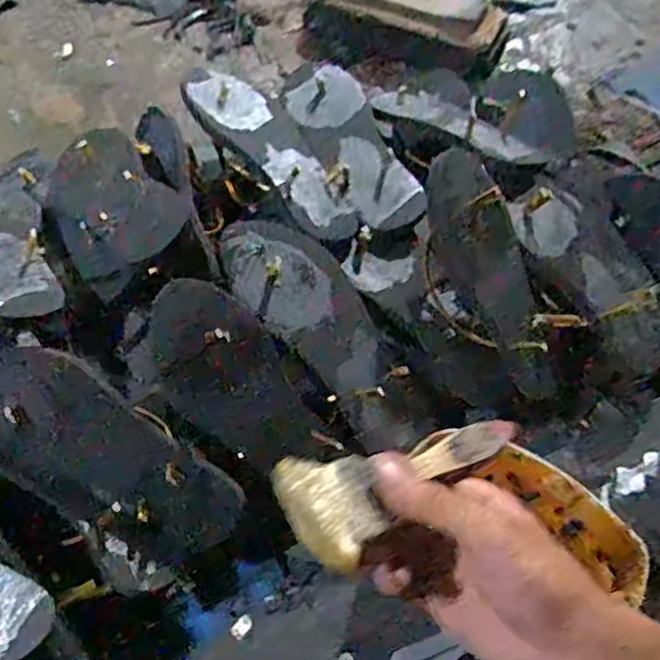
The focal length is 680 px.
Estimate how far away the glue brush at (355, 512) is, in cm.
36.0
